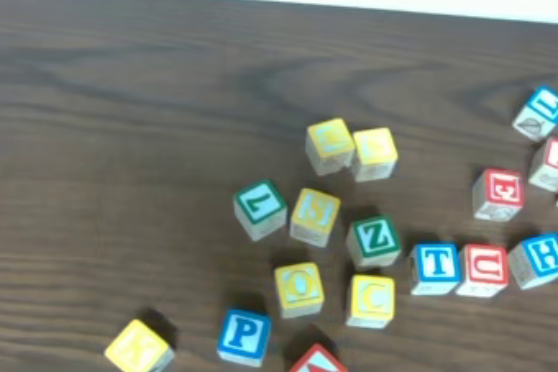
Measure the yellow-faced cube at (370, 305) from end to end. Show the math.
Actual span ≈ 3.6 cm
Edge pixels: (370, 276), (370, 326)
Apparent span = 326 - 276 = 50 px
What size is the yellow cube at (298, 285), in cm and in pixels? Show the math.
Actual span ≈ 3.5 cm
Edge pixels: (295, 264), (304, 314)
Apparent span = √((304 - 295)² + (314 - 264)²) = 51 px
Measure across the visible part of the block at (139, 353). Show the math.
Actual span ≈ 2.9 cm
Edge pixels: (125, 371), (155, 334)
Apparent span = √((155 - 125)² + (371 - 334)²) = 48 px
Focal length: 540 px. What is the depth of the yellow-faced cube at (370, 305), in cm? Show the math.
Distance from the camera = focal length × actual span / apparent span = 540 × 3.6 / 50 = 38.9 cm
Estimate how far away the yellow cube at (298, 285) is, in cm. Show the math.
Distance from the camera = focal length × actual span / apparent span = 540 × 3.5 / 51 = 37.1 cm
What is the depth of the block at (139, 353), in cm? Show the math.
Distance from the camera = focal length × actual span / apparent span = 540 × 2.9 / 48 = 32.6 cm
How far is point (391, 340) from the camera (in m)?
0.394
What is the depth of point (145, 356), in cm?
34.5
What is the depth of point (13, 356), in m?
0.368
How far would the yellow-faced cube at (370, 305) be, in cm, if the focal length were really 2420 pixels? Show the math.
Distance from the camera = focal length × actual span / apparent span = 2420 × 3.6 / 50 = 174.2 cm
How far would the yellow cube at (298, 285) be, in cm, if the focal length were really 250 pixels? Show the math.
Distance from the camera = focal length × actual span / apparent span = 250 × 3.5 / 51 = 17.2 cm
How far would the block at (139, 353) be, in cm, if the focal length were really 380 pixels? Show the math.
Distance from the camera = focal length × actual span / apparent span = 380 × 2.9 / 48 = 23.0 cm
